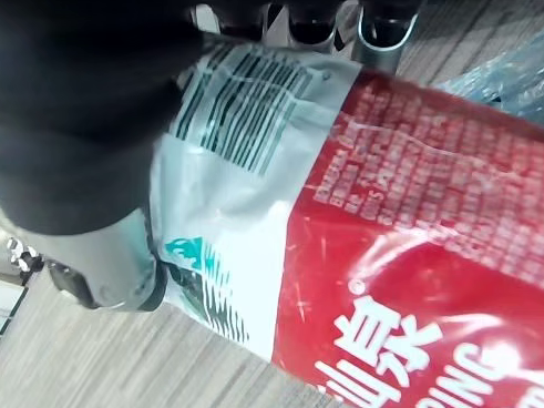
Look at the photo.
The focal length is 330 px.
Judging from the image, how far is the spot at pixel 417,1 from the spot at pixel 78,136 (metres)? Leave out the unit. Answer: 0.065
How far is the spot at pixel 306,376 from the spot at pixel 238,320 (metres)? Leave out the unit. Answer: 0.018
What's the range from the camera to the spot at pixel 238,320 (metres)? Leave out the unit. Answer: 0.075
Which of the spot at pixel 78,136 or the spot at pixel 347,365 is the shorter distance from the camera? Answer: spot at pixel 78,136
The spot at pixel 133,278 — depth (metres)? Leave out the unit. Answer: 0.073
